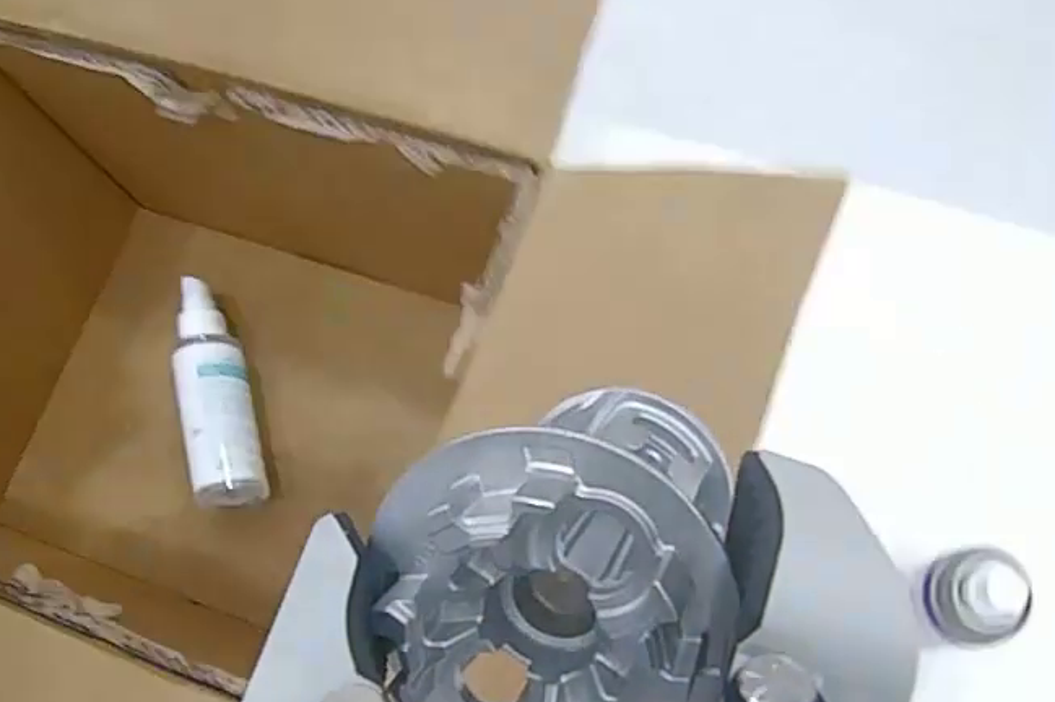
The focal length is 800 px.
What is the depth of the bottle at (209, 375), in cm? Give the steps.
True size: about 13.0 cm
Edge pixels: (191, 277), (233, 504)
Apparent size = sqrt((233 - 191)^2 + (504 - 277)^2) = 231 px
Depth = focal length * true size / apparent size = 800 * 13.0 / 231 = 45.0 cm
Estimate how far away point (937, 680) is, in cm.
41.6
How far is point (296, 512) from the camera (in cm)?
44.4
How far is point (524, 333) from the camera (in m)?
0.292
